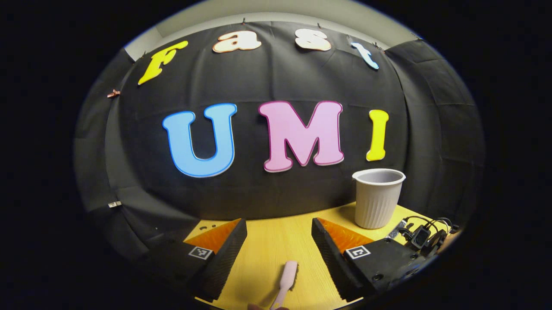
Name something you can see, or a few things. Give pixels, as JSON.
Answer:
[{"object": "garbage bin", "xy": [377, 198]}]

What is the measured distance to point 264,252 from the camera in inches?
10.52

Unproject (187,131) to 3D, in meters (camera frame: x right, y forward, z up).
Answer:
(-0.232, 0.306, 0.080)

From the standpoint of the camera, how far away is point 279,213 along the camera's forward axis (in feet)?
1.393

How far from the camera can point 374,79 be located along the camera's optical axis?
1.098 feet

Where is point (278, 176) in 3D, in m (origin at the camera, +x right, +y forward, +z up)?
(0.009, 0.381, -0.059)

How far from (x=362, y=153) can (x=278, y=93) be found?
35.1 centimetres

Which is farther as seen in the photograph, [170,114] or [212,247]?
[170,114]

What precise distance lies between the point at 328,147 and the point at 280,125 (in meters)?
0.159

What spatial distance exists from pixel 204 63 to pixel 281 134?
1.111ft

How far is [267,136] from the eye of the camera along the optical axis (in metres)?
0.343

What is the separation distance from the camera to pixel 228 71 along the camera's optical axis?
0.935 ft

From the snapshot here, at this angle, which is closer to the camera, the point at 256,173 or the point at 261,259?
the point at 261,259

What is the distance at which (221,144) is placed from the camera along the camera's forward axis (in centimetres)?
32.9

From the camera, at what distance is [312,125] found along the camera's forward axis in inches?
13.82

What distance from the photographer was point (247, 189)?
1.246 ft

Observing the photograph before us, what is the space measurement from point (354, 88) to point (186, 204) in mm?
713

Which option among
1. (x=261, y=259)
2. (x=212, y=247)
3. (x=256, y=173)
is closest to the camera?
(x=212, y=247)
